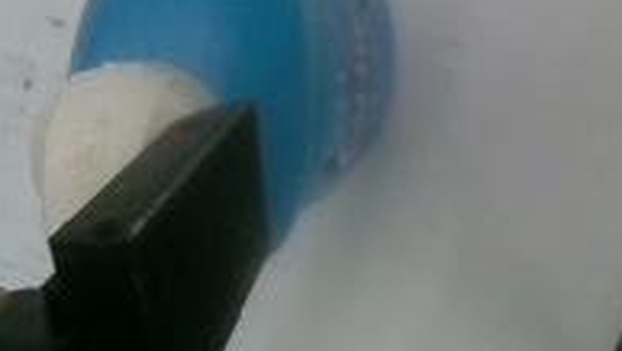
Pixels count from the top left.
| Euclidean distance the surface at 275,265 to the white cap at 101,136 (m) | 0.235 |
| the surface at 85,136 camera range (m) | 0.106 |
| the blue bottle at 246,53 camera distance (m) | 0.144 |
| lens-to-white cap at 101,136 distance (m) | 0.106 |
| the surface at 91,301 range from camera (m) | 0.076 |
